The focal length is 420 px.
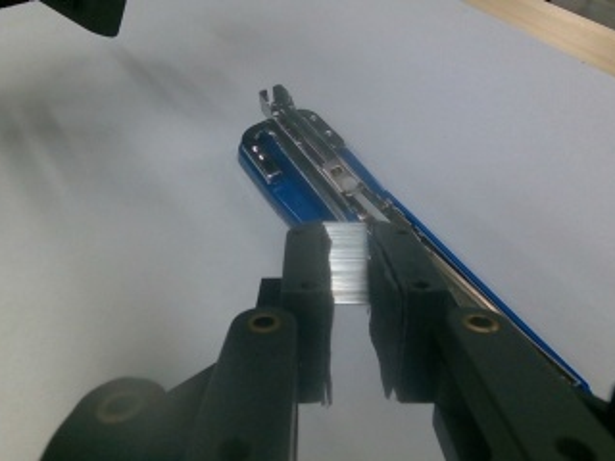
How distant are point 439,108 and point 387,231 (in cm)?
21.8

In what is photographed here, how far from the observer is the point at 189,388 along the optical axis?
64mm

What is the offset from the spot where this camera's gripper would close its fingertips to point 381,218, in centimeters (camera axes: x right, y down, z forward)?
(2.5, -1.2, 7.9)

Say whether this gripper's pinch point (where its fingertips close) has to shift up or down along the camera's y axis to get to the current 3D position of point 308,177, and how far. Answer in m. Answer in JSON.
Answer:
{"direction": "up", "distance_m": 0.034}

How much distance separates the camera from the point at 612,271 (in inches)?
7.94

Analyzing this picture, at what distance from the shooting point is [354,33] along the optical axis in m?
0.350

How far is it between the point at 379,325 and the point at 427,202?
16.3 centimetres

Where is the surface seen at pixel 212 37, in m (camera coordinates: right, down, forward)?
(-0.083, -0.168, 0.363)

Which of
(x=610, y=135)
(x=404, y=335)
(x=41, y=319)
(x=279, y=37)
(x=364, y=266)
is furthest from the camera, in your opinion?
(x=279, y=37)

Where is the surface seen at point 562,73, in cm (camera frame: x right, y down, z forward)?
(18.4, -11.3, 29.9)

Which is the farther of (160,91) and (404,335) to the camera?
(160,91)

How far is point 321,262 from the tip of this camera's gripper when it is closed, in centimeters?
2.8

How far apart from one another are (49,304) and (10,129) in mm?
167

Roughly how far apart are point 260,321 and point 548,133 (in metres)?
0.262

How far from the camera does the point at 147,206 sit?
0.811ft

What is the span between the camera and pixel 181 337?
19.6 centimetres

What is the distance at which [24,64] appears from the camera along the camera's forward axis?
35.7 cm

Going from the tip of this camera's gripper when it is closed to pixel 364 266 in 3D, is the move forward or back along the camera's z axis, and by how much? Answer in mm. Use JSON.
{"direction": "back", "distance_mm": 18}

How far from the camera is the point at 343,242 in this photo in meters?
0.098

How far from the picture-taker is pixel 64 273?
22.2 cm

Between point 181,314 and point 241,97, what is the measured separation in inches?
6.85

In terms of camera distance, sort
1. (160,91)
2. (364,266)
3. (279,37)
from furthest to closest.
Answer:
1. (279,37)
2. (160,91)
3. (364,266)

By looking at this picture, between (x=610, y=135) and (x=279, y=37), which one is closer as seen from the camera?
(x=610, y=135)

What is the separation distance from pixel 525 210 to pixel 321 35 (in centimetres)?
22.5

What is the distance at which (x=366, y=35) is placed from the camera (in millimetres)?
348

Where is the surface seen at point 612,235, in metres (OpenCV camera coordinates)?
(0.158, 0.003, 0.214)
